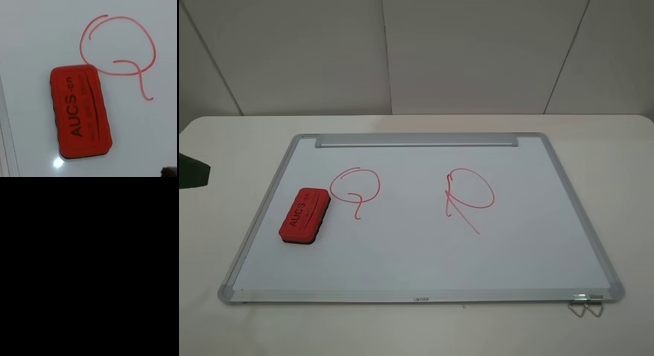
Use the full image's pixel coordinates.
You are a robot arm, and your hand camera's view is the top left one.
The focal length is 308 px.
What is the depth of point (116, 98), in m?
0.383
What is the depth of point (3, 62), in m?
0.392
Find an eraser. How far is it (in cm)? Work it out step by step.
Location: (79, 112)
Endpoints: (74, 65), (87, 156)
Span in the image = sqrt((87 - 74)^2 + (156 - 65)^2) = 92 px
Actual span ≈ 11.2 cm
Depth = focal length * actual span / span in the image = 308 * 11.2 / 92 = 37.5 cm
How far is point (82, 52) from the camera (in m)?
0.405
